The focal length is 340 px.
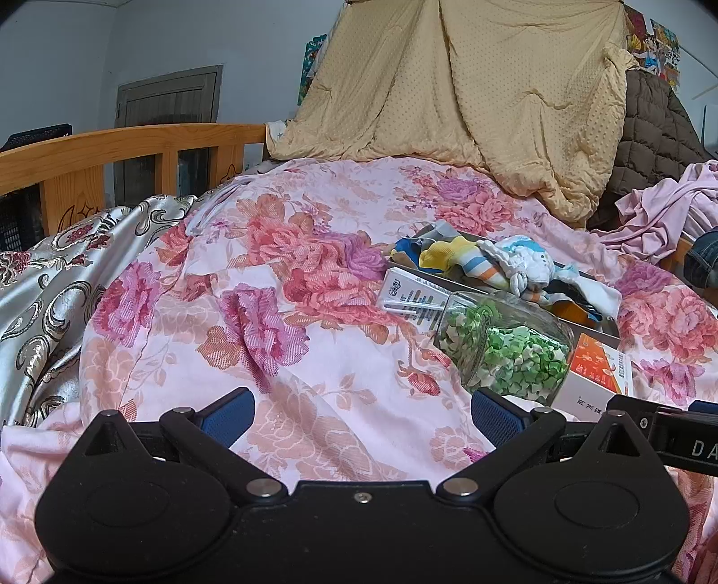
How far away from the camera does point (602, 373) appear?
0.265m

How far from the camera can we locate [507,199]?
2.757 ft

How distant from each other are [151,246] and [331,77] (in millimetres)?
1176

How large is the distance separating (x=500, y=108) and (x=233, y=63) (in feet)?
4.331

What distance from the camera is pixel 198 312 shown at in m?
0.263

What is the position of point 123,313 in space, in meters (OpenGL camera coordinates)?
(-0.222, -0.003, -0.253)

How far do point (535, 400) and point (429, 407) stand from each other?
129 mm

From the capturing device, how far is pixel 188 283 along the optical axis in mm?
295

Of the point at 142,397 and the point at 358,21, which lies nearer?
the point at 142,397

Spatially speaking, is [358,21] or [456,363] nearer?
[456,363]

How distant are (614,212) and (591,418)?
855 millimetres

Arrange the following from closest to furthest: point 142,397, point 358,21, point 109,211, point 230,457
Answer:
1. point 230,457
2. point 142,397
3. point 109,211
4. point 358,21

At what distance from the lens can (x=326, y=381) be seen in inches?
10.06

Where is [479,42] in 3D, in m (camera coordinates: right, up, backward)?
(0.453, 1.046, -0.946)

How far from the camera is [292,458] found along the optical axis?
202mm

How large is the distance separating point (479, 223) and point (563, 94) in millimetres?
761

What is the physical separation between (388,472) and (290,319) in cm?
16.7

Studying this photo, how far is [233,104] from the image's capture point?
1394 millimetres

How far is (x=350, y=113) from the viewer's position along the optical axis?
3.521ft

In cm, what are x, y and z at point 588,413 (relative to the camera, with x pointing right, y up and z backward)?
(21.1, -9.7, -25.4)

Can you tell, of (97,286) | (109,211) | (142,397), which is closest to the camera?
(142,397)

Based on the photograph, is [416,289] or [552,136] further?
[552,136]

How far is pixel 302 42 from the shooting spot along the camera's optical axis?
46.88 inches
